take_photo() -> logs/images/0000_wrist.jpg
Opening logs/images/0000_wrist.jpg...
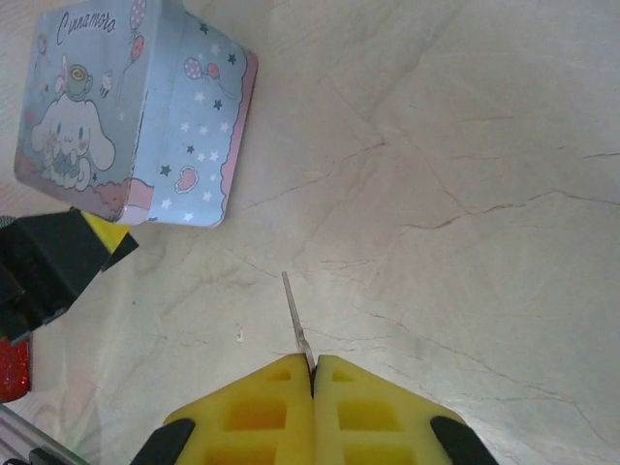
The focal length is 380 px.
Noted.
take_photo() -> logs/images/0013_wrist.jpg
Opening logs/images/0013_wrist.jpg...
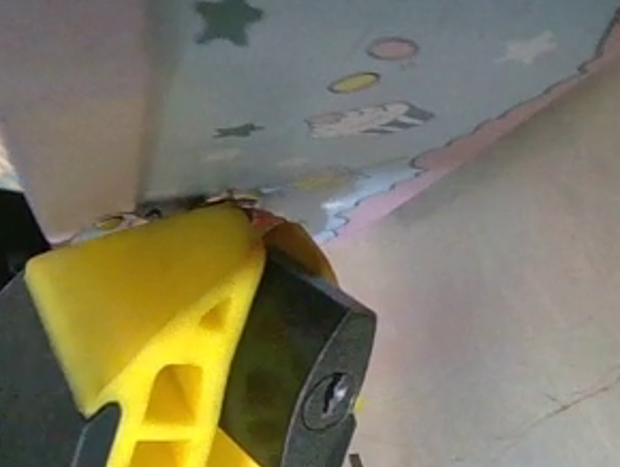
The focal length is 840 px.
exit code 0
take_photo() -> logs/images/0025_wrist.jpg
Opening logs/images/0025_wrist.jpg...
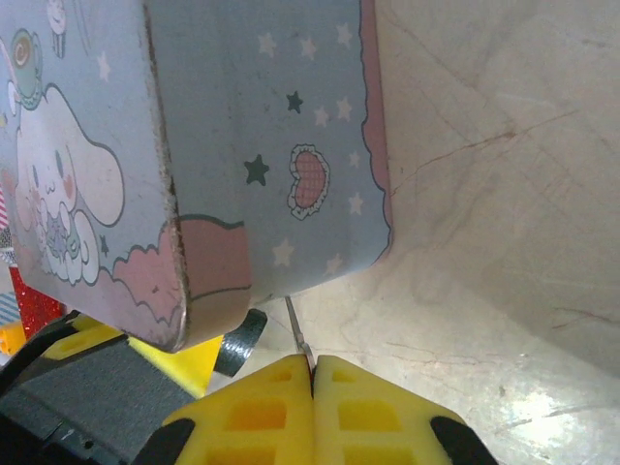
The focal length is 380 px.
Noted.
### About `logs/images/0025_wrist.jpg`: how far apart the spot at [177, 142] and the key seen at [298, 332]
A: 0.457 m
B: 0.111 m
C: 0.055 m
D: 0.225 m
B

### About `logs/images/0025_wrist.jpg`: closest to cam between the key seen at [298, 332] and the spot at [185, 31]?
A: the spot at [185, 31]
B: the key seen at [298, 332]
A

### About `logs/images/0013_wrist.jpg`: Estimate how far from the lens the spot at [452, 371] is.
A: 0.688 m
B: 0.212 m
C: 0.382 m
B

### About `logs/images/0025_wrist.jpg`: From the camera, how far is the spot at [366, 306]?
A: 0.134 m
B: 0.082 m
A

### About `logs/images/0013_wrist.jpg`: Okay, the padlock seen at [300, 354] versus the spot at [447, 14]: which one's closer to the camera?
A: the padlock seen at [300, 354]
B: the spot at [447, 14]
B

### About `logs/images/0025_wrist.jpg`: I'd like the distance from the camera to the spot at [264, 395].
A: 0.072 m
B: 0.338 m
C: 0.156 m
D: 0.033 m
A

